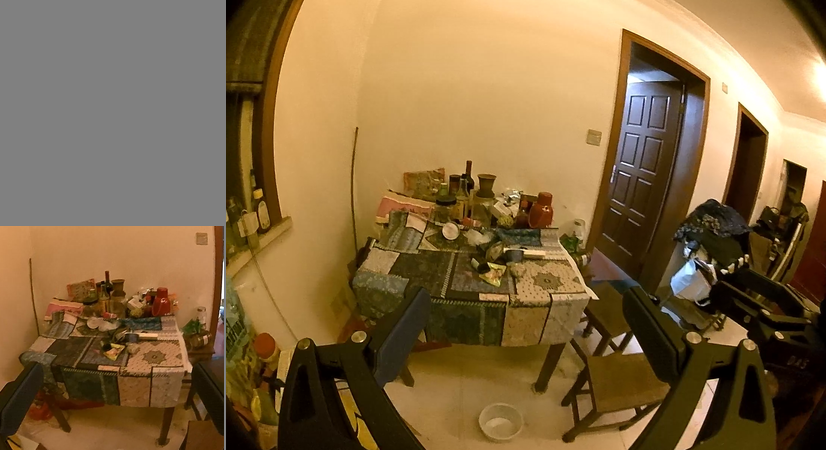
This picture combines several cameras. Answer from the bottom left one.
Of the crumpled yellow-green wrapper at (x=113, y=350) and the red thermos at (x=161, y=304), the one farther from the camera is the red thermos.
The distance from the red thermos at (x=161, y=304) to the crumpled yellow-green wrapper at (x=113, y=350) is 37.1 cm.
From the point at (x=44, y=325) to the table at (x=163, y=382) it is 77.4 cm.
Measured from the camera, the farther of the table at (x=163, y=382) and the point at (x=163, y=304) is the point at (x=163, y=304).
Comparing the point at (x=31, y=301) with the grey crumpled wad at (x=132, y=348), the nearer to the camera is the grey crumpled wad at (x=132, y=348).
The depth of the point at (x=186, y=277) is 108.9 cm.
